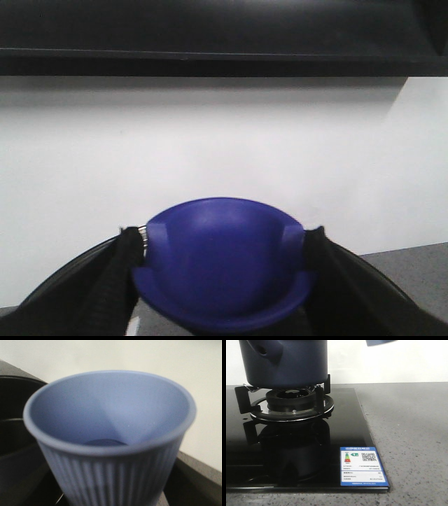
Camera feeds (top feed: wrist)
- I'd like the distance from the camera to the deep blue dome-shaped lid knob near <220, 259>. Answer in cm.
- 12.3 cm
- The spot at <259, 294> — depth in cm?
- 11.1 cm
- Looking at this photo, what's the depth of the spot at <126, 30> in cm?
- 30.1 cm
- camera to the spot at <208, 222> distance pls
Answer in cm.
- 13.2 cm
- How far does the camera sit from the spot at <392, 26> in cm?
- 37.7 cm
- What's the camera's distance to the spot at <121, 249> in cm?
- 9.2 cm
- how far away is the spot at <311, 140> from the deep blue dome-shaped lid knob near <220, 259>
Answer in cm.
- 35.4 cm
- What's the camera depth reading for the spot at <311, 140> in cm?
- 45.3 cm
